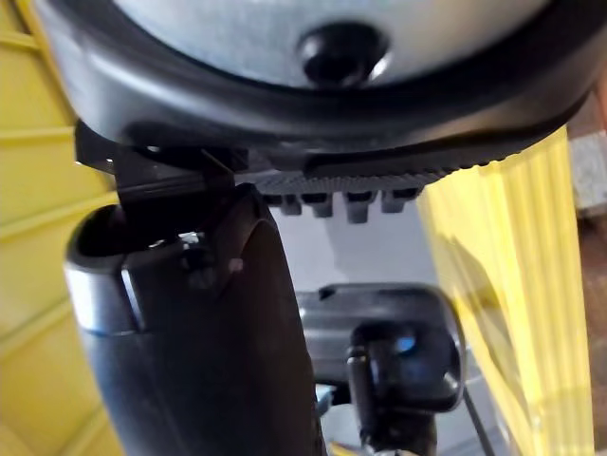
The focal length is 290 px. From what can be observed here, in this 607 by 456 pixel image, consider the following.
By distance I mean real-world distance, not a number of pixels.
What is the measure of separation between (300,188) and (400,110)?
3.8cm

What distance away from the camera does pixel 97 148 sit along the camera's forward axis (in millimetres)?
65

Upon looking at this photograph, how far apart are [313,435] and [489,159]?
0.090 metres

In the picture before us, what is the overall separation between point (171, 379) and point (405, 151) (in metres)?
0.065

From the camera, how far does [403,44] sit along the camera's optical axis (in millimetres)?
43

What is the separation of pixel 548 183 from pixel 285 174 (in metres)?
0.193

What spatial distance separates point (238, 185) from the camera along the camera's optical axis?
2.78 inches

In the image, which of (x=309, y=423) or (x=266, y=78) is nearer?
(x=266, y=78)

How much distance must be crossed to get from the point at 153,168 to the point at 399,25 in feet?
0.175

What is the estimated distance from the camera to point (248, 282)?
6.2 centimetres

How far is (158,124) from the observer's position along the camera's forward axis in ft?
0.172

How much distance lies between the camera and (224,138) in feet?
0.175

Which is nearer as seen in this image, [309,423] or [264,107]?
[264,107]

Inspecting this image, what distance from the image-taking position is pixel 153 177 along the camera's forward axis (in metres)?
0.062

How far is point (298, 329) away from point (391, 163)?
51 millimetres

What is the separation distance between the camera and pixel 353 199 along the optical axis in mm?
93

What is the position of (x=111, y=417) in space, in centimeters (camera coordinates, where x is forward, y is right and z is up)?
(6.0, -4.2, -3.9)

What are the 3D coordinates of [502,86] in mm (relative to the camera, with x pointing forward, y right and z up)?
(48, 32, 24)

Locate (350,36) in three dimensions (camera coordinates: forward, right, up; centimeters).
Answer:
(4.2, 0.6, 2.9)

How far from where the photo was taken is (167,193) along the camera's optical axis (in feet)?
0.202

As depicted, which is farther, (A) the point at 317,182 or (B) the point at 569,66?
(A) the point at 317,182
